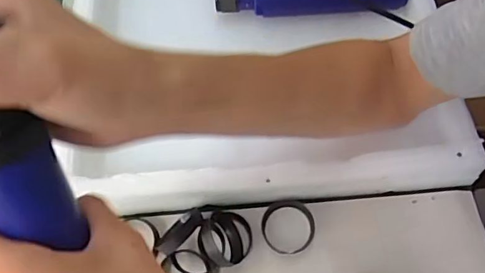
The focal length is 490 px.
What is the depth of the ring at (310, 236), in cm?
40.5
